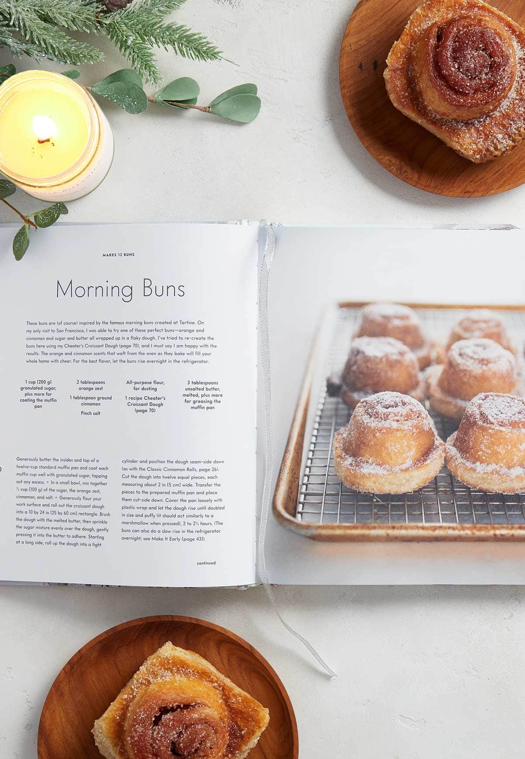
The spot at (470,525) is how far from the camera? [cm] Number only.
48.7

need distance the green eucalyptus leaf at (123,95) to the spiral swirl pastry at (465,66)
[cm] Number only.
22.9

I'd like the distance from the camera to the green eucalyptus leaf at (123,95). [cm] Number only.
49.4

